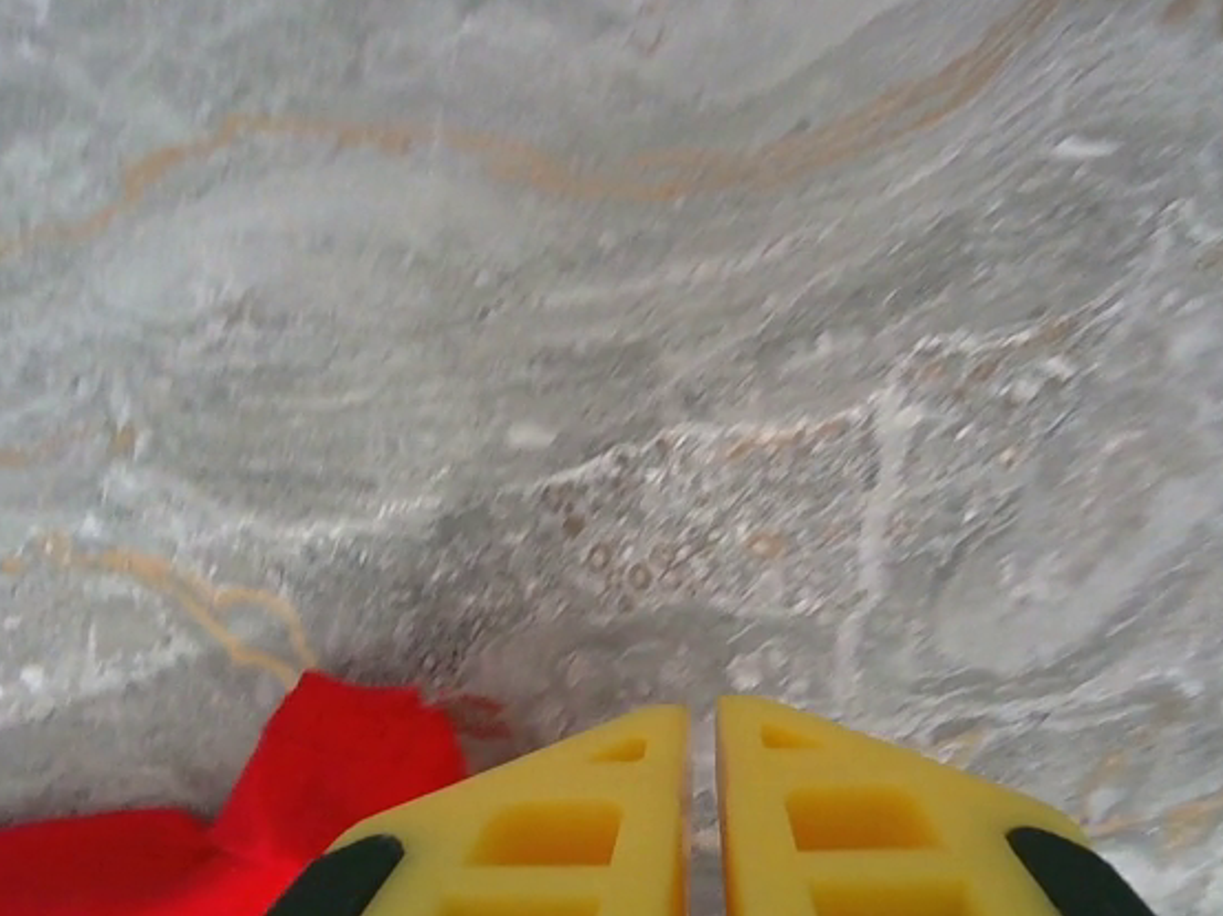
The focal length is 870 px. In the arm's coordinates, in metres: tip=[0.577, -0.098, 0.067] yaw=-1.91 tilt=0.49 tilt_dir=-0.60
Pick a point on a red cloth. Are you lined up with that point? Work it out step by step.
Red cloth: pixel (345, 753)
Where the gripper would land: (662, 641)
Gap right in the picture ≈ -0.048 m
Gap up in the picture ≈ -0.012 m
Picture right, in the arm's axes = (cos(yaw), sin(yaw)) = (cos(-1.91), sin(-1.91)) = (-0.333, -0.943)
Picture up, in the arm's axes = (-sin(yaw), cos(yaw)) = (0.943, -0.333)
Move = gap right × picture right + gap up × picture up = -0.048 × (-0.333, -0.943) + (-0.012) × (0.943, -0.333) = (0.005, 0.049) m
Target = tip + move = (0.577, -0.098) + (0.005, 0.049) = (0.582, -0.049) m
Length of the move = √(0.005² + 0.049²) = 0.049 m
Lined up (within 0.02 m)? 0.049 ≥ 0.02, so no
